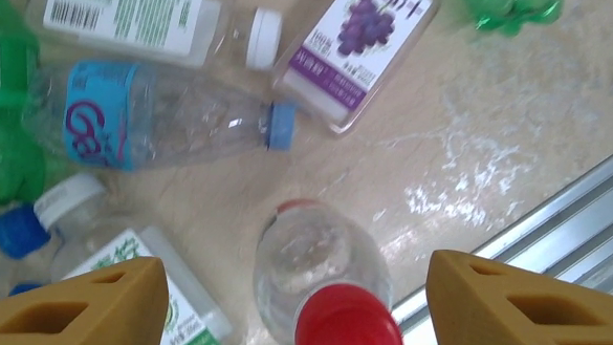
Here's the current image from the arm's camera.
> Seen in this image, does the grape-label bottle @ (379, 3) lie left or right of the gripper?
right
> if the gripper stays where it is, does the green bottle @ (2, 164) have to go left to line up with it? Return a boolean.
False
